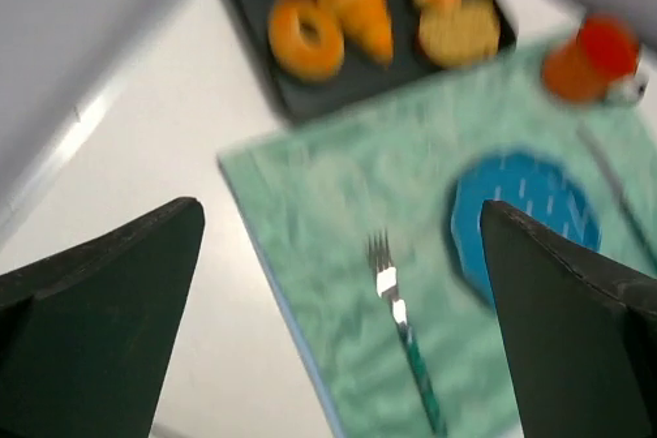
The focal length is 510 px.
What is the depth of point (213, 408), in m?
0.463
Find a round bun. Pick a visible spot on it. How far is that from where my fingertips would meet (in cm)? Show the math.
Where the fingertips would meet: at (339, 211), depth ~ 14.9 cm
Round bun: at (305, 34), depth ~ 57.3 cm
Ahead = object depth - fingertip depth = 57.3 - 14.9 = 42.4 cm
Right of the fingertips ~ -5.3 cm
Down from the fingertips ~ -15.0 cm
Total distance = sqrt(ahead**2 + right**2 + down**2) = sqrt(42.4**2 + (-5.3)**2 + (-15.0)**2) = 45.3 cm
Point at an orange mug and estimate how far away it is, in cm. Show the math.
Position in the image: (592, 69)
Opposite edges: (594, 14), (594, 101)
Span in the image = 101 - 14 = 87 px
Real span ~ 10.8 cm
Distance = focal length * real span / span in the image = 510 * 10.8 / 87 = 63.3 cm
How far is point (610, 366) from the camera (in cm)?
7.5
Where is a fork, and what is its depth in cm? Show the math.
Position in the image: (381, 260)
Opposite edges: (373, 236), (435, 434)
Span in the image = sqrt((435 - 373)**2 + (434 - 236)**2) = 207 px
Real span ~ 20.5 cm
Distance = focal length * real span / span in the image = 510 * 20.5 / 207 = 50.5 cm
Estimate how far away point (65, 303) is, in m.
0.081
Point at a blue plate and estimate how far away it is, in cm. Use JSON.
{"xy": [533, 184], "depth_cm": 61.4}
